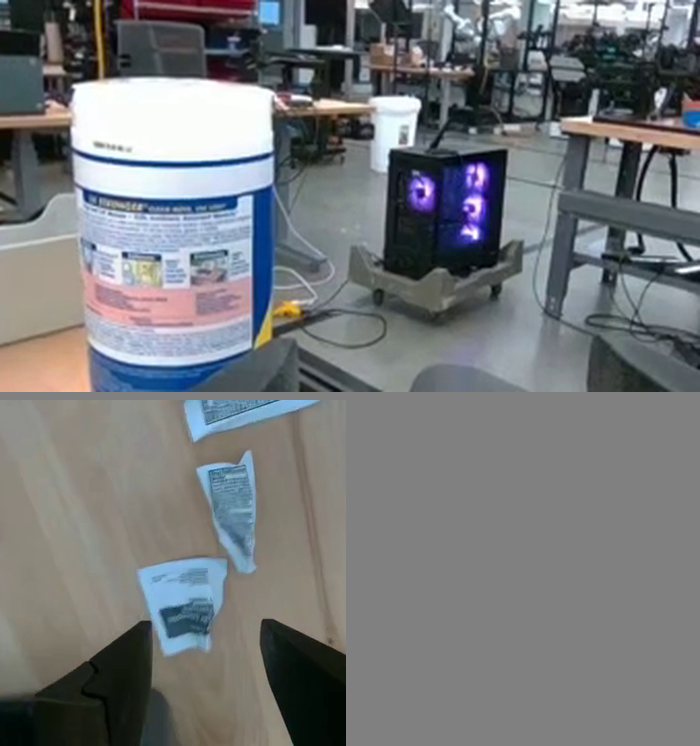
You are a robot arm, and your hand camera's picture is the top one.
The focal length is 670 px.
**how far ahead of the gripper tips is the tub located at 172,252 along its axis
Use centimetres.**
about 23.4 cm

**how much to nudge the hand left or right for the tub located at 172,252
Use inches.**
left 4.7 in

